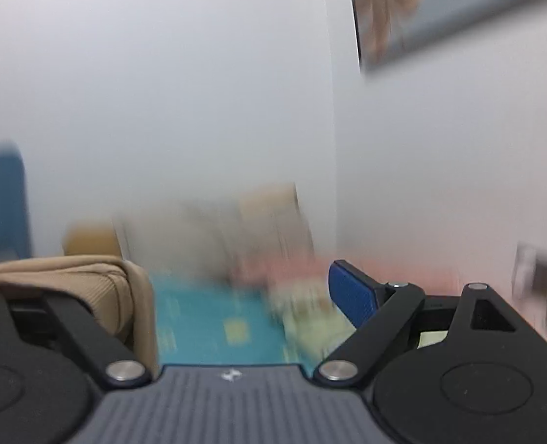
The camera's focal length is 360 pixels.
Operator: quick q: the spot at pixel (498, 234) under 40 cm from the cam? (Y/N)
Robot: N
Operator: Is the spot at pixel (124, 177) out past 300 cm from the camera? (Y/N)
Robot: N
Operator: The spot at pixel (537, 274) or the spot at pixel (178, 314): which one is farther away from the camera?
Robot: the spot at pixel (178, 314)
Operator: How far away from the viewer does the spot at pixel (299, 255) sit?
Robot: about 132.6 cm
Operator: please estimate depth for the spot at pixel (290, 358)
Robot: about 80.9 cm
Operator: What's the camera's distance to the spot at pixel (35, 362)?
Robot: about 5.2 cm
